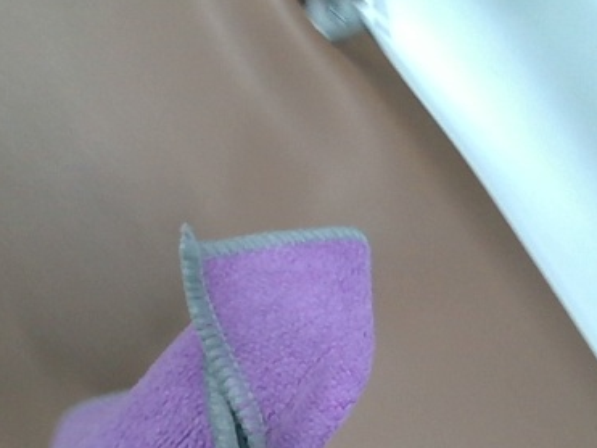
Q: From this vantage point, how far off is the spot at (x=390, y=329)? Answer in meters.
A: 0.413 m.
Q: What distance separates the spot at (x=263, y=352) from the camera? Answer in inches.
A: 6.8 in.
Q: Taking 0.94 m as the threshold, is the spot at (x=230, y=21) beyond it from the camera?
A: No.
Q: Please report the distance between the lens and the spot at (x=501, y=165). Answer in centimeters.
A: 46.9 cm.
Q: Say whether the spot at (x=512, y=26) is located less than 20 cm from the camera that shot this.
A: No.
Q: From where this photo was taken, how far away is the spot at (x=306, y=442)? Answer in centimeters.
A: 15.4 cm.
